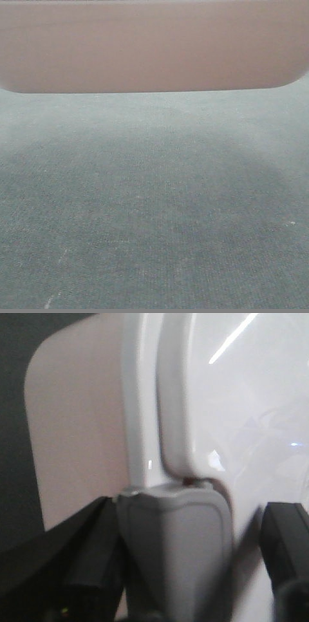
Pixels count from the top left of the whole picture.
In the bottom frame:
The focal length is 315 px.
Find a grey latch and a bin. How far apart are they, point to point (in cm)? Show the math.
Grey latch: pixel (174, 551), depth: about 8.3 cm
Bin: pixel (254, 409), depth: about 11.0 cm
Gap across the image: about 4.9 cm
Depth gap = 11.0 - 8.3 = 2.7 cm
Distance = sqrt(gap across the image^2 + depth gap^2) = sqrt(4.9^2 + 2.7^2) = 5.6 cm
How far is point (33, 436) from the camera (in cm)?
13.4
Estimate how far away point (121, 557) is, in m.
0.089
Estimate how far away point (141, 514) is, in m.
0.083
